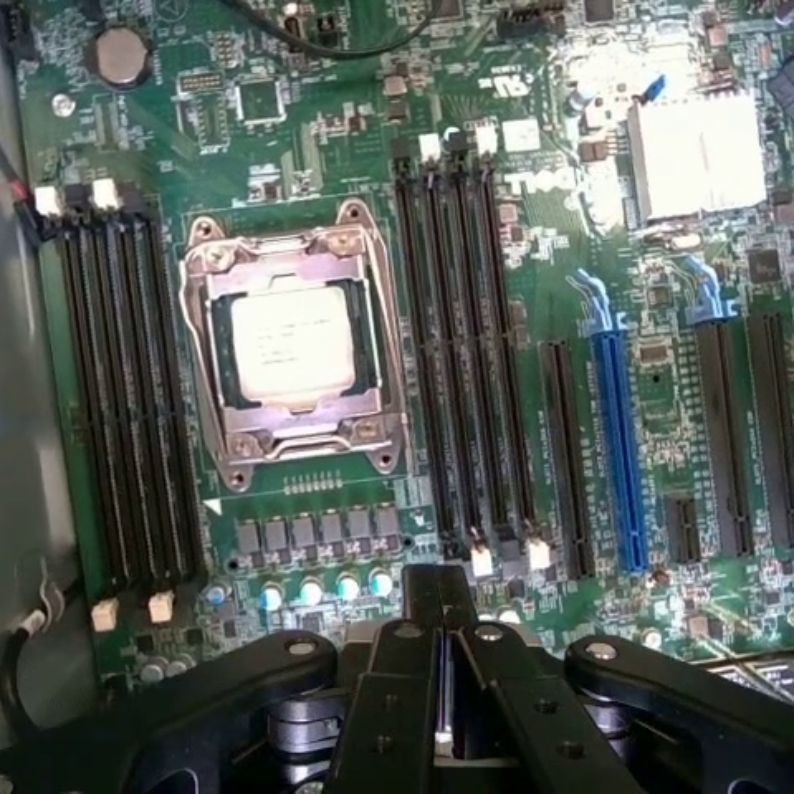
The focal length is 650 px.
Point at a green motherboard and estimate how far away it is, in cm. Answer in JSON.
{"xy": [649, 546], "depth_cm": 25.0}
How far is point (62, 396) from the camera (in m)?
0.243
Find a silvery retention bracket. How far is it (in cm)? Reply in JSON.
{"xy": [210, 313], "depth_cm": 24.0}
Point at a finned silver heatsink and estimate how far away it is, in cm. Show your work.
Position in the image: (695, 154)
Opposite edges: (634, 163), (759, 147)
Apparent span = sqrt((759 - 634)**2 + (163 - 147)**2) = 126 px
Physical span ~ 4.6 cm
Distance from the camera = focal length * physical span / apparent span = 650 * 4.6 / 126 = 23.7 cm
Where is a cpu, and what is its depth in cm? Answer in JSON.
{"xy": [293, 343], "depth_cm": 23.8}
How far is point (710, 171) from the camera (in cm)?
23.8
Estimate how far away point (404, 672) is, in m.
0.094
